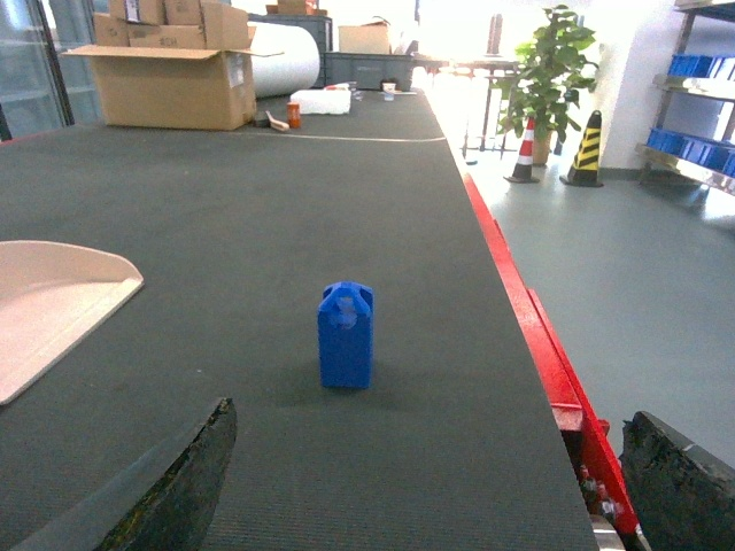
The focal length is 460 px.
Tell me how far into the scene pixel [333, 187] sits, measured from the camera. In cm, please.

approximately 99.6 centimeters

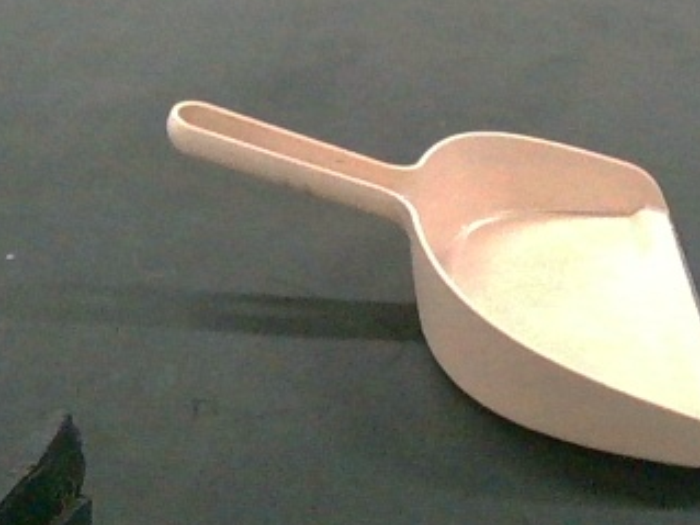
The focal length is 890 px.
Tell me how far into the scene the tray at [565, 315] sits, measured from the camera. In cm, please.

approximately 45.9 centimeters

